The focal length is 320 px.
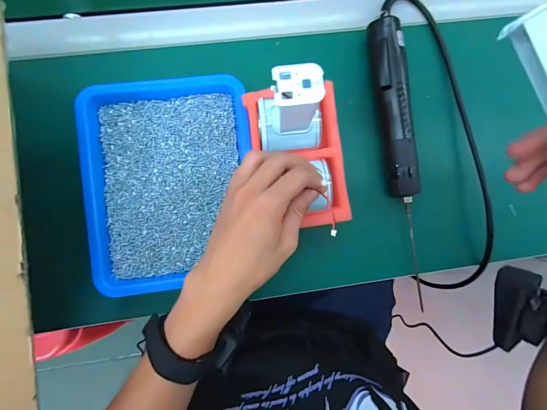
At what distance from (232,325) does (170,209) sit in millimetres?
138

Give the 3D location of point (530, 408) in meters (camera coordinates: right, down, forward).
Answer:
(0.241, 0.190, 0.305)

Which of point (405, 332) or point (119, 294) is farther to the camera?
point (405, 332)

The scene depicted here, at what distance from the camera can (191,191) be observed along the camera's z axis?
14.02 inches

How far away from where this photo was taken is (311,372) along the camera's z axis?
0.32 metres

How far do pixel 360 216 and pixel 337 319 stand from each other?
0.558 ft

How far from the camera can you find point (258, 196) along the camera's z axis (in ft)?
0.80

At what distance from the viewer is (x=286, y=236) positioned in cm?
26.2

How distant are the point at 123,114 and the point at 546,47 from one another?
1.196 feet

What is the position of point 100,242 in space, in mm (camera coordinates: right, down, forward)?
(-178, 37, 339)

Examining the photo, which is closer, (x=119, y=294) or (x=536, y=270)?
(x=119, y=294)

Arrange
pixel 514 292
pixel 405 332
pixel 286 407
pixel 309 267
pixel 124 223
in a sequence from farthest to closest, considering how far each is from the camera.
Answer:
pixel 405 332 → pixel 309 267 → pixel 124 223 → pixel 286 407 → pixel 514 292

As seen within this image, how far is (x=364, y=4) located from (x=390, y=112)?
0.459 feet

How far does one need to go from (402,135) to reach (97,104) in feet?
1.08

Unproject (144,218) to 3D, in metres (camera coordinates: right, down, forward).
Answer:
(-0.138, 0.014, 0.350)

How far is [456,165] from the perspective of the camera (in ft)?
1.25

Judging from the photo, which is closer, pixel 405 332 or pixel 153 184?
pixel 153 184

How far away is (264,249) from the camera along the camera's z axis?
0.812 feet

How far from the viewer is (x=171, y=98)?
350 mm

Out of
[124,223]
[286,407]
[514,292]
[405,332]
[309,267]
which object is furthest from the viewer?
[405,332]

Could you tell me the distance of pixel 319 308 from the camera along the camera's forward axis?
1.572 ft

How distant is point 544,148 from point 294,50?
0.27 m

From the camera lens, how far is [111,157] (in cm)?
35.1
